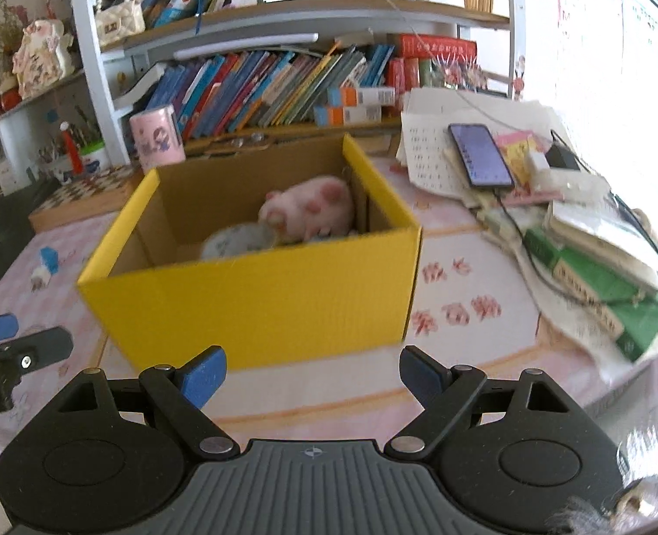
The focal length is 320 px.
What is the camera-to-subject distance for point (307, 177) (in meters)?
0.38

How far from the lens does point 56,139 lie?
0.68 meters

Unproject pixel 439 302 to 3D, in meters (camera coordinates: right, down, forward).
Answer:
(0.109, 0.034, 0.309)

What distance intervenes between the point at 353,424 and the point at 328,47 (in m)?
0.75

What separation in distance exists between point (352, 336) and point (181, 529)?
0.22 metres

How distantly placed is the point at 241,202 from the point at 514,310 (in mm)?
334

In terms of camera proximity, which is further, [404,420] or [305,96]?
[305,96]

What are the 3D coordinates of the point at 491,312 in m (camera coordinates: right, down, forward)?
(0.162, 0.044, 0.293)

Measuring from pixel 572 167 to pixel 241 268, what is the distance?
1.745 ft

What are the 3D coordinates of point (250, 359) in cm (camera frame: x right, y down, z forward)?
(-6.3, 7.4, 25.0)

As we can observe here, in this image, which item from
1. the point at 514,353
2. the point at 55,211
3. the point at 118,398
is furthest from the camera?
the point at 55,211

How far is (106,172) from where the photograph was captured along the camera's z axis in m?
0.58

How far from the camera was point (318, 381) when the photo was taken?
25.0 cm

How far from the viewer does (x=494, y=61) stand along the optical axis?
676mm

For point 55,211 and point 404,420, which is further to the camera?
point 55,211

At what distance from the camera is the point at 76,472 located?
0.04 metres

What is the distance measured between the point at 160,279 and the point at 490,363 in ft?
0.87

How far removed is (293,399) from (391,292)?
0.11 m

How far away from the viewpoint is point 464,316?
29.3 centimetres

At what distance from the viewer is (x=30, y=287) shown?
0.36 m

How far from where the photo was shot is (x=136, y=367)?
240 millimetres

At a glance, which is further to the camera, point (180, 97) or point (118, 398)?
point (180, 97)

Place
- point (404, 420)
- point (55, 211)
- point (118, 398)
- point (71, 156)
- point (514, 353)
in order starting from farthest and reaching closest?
point (71, 156)
point (55, 211)
point (514, 353)
point (404, 420)
point (118, 398)
